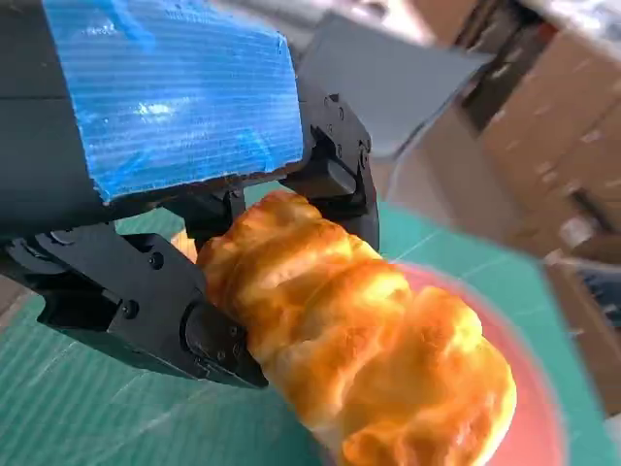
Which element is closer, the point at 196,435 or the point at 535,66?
the point at 196,435

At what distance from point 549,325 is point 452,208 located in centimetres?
152.2

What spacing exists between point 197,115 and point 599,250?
1.951 m

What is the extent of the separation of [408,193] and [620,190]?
924 mm

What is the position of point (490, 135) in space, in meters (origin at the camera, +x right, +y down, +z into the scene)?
(1.229, -0.679, 2.567)

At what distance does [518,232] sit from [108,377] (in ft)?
6.341

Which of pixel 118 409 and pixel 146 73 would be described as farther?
pixel 118 409

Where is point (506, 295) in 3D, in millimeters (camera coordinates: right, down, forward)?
(263, 80, 503)

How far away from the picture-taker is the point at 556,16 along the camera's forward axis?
7.389 feet

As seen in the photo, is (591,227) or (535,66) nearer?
(591,227)

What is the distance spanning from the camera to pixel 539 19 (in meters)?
2.384

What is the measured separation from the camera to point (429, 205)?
6.147 ft

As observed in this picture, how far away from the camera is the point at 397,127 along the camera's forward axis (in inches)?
41.04

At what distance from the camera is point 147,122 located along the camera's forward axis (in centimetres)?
5.9

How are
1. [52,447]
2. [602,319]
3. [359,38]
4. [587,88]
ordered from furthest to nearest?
1. [587,88]
2. [602,319]
3. [359,38]
4. [52,447]

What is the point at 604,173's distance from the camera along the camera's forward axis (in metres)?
1.764

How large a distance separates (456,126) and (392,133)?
187.7 centimetres

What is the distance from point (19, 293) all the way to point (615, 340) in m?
1.615

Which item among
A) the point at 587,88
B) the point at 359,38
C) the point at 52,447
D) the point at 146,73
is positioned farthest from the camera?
the point at 587,88

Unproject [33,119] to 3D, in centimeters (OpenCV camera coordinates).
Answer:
(-3.6, -1.5, 4.9)

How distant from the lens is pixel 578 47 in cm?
205.0

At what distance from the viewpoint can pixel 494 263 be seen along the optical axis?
0.539m

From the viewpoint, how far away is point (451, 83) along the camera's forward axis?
90.3cm
